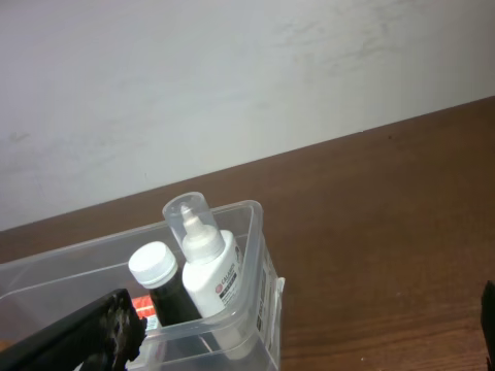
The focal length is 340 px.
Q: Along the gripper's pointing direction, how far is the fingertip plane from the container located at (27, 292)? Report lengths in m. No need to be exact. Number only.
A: 0.21
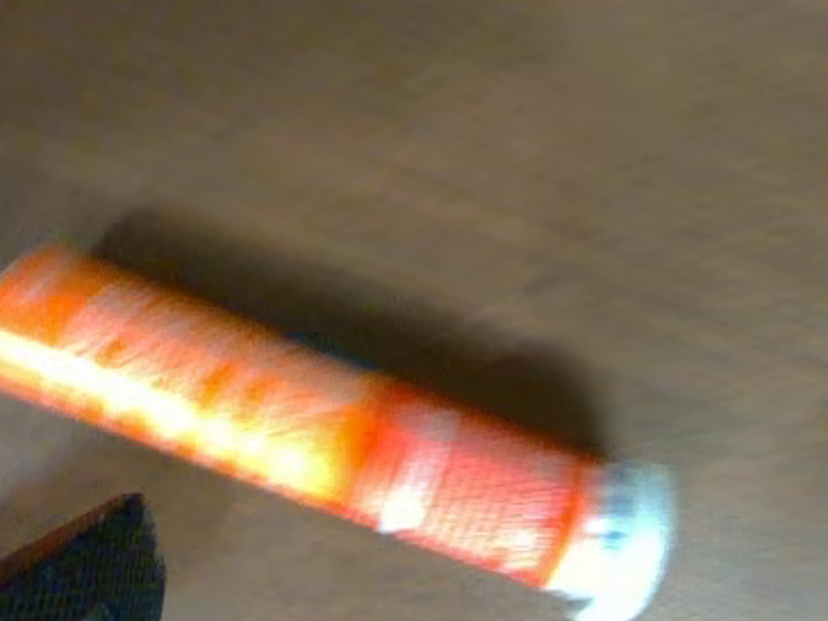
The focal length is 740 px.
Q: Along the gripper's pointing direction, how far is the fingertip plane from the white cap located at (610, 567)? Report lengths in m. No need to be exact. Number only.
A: 0.04
